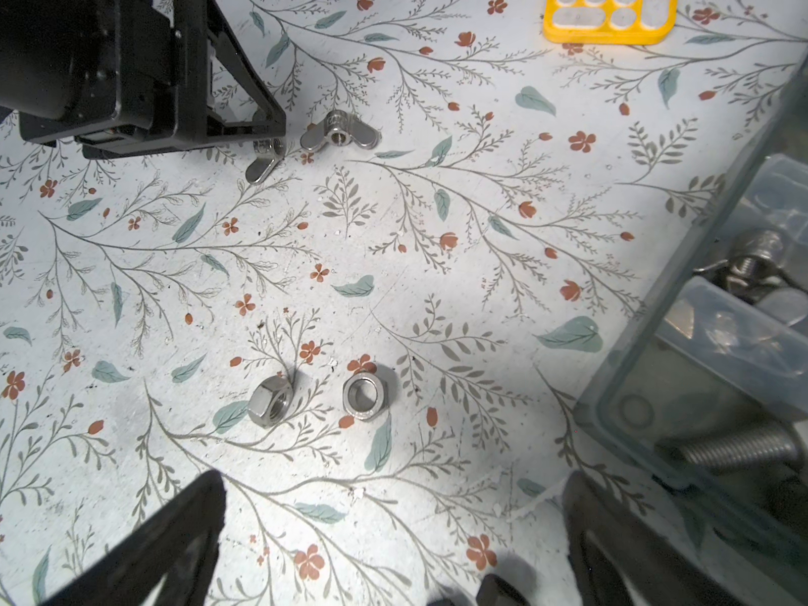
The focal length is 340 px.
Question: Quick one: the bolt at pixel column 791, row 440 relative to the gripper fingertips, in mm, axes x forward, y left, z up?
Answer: (47, -166, -6)

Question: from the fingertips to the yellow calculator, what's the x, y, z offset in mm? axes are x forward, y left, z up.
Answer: (152, -137, 235)

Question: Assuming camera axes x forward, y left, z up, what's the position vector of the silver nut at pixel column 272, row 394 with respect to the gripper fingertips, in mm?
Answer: (90, 65, 0)

